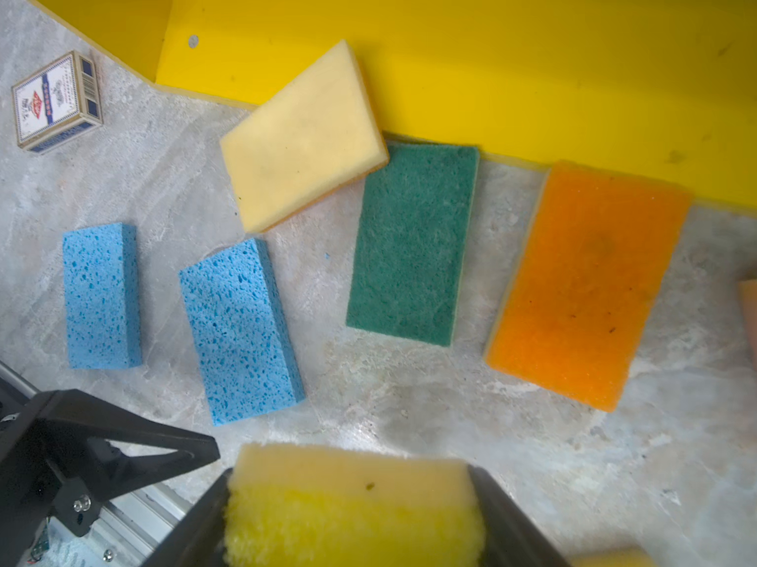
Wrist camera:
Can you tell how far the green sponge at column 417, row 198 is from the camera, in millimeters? About 210 mm.
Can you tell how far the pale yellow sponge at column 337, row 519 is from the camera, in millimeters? About 75 mm.
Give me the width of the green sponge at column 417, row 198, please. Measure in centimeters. About 7 cm.
